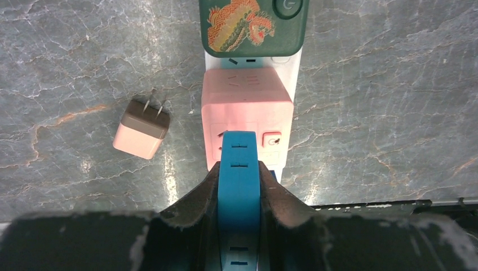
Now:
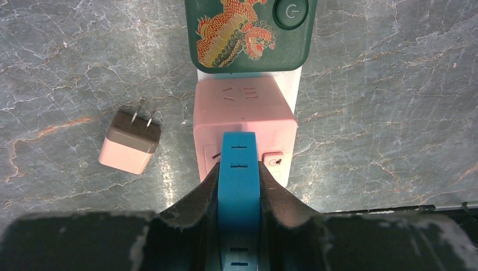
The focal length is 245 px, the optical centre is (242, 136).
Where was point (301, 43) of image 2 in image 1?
[297, 31]
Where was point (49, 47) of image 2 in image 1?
[73, 40]
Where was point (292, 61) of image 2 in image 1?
[289, 47]
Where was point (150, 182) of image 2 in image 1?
[158, 170]
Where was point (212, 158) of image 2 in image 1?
[218, 136]
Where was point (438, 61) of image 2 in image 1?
[429, 57]
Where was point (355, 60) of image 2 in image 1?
[350, 55]
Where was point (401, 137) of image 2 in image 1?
[396, 130]
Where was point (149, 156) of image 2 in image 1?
[159, 141]
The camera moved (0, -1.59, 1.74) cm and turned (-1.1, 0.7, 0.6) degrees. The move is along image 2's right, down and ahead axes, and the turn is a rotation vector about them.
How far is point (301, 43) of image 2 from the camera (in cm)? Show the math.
Same point in image 1: (297, 31)
Lens distortion: small
Corrected for the turn = (297, 31) rotated by (1.1, -0.7, -0.6) degrees = (293, 25)
Disparity in y = 25 - 43 = -18 px
Pixels from centre = 25 - 136 = -111 px
Depth = (focal length * move down - pixels from centre * move ahead) / disparity = (245 * (-1.59) - (-111) * 1.74) / (-18) = (-389.55 - (-193.14)) / (-18) = -196.41 / (-18) = 10.9 cm
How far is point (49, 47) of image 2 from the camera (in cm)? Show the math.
Same point in image 1: (73, 40)
Lens distortion: small
Corrected for the turn = (73, 40) rotated by (1.1, -0.7, -0.6) degrees = (66, 36)
Disparity in x = 66 - 49 = 17 px
Pixels from centre = 66 - 242 = -176 px
Depth = (focal length * move right - pixels from centre * move ahead) / disparity = (245 * 0 - (-176) * 1.74) / 17 = (0 - (-306.24)) / 17 = 306.24 / 17 = 18.0 cm
